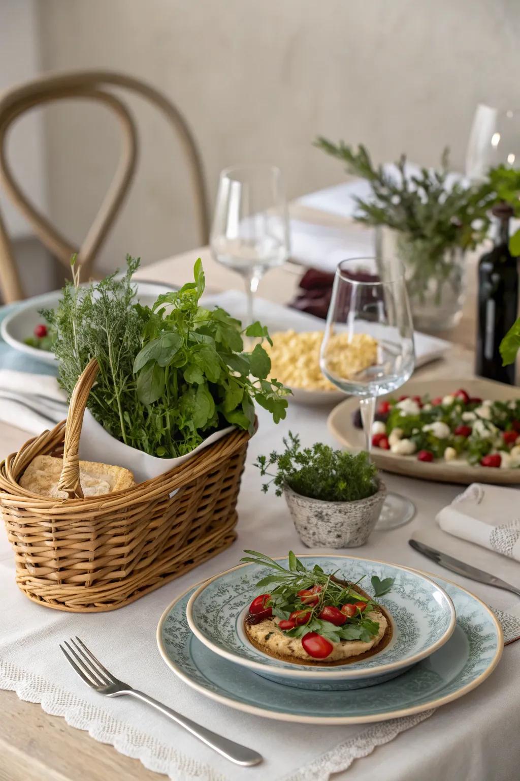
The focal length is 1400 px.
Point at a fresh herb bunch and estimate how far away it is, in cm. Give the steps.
Location: (163, 362)
Edges: (43, 313), (285, 416)
Span in pixels = sqrt((285 - 43)**2 + (416 - 313)**2) = 263 px
Physical span ~ 21.7 cm
Depth = focal length * physical span / span in pixels = 1400 * 21.7 / 263 = 115.5 cm
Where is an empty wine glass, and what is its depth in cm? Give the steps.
Location: (387, 358)
Edges: (362, 258), (390, 527)
Span in pixels = sqrt((390 - 362)**2 + (527 - 258)**2) = 270 px
Physical span ~ 24.0 cm
Depth = focal length * physical span / span in pixels = 1400 * 24.0 / 270 = 124.4 cm
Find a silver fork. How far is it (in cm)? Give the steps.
Location: (119, 689)
Edges: (60, 647), (256, 763)
Span in pixels = sqrt((256 - 60)**2 + (763 - 647)**2) = 228 px
Physical span ~ 16.8 cm
Depth = focal length * physical span / span in pixels = 1400 * 16.8 / 228 = 103.2 cm
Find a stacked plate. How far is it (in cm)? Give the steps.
Location: (330, 693)
Edges: (159, 648), (500, 648)
Span in pixels = 500 - 159 = 341 px
Physical span ~ 25.2 cm
Depth = focal length * physical span / span in pixels = 1400 * 25.2 / 341 = 103.5 cm
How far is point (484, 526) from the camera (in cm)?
121.8
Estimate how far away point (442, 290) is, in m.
1.771
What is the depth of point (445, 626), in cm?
104.8
